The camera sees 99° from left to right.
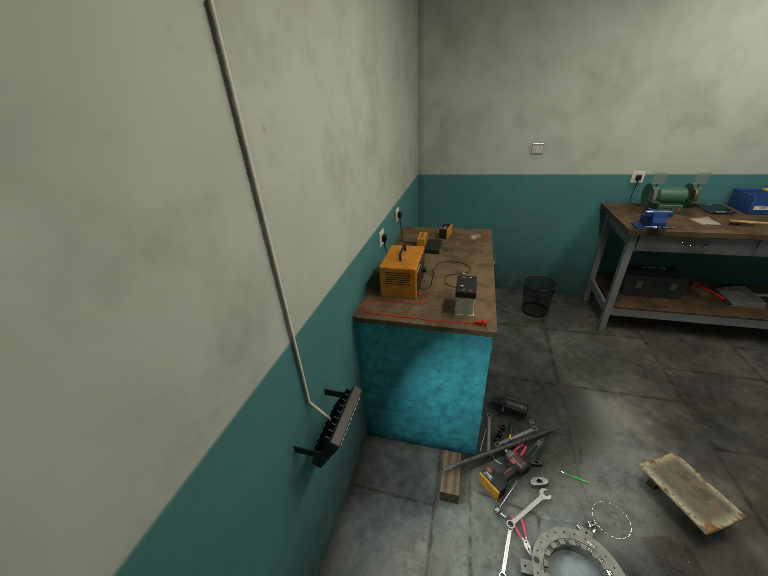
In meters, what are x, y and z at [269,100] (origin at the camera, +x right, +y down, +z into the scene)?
(-0.278, -0.456, 0.800)

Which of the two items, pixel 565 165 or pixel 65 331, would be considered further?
pixel 565 165

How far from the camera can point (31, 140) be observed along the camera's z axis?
0.381m

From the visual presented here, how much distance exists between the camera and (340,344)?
1.407 meters

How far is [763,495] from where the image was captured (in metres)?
1.558

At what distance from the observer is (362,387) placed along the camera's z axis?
5.726 feet

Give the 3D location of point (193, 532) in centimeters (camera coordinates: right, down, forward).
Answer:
(-39.1, 50.2, 67.6)

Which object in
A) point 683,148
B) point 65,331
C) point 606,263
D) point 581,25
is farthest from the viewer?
point 606,263

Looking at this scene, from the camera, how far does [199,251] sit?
2.071 ft

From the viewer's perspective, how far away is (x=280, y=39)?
82.3 cm

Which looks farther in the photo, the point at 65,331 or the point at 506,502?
the point at 506,502

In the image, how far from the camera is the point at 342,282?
1370 millimetres

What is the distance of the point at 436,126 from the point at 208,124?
2.430 m

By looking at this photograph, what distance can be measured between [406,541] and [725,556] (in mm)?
1324

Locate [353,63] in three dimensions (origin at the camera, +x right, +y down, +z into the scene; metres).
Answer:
(-0.120, -0.880, 1.290)

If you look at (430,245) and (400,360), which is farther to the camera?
(430,245)

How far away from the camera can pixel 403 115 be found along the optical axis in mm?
2194

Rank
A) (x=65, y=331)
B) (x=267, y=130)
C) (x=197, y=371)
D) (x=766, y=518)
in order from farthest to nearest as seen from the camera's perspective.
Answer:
(x=766, y=518) → (x=267, y=130) → (x=197, y=371) → (x=65, y=331)

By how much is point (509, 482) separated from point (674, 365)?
62.16 inches

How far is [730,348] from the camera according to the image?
7.875ft

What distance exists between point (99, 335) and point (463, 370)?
1.331m

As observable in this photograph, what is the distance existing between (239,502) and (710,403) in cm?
264.1

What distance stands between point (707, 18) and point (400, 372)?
2.847 metres
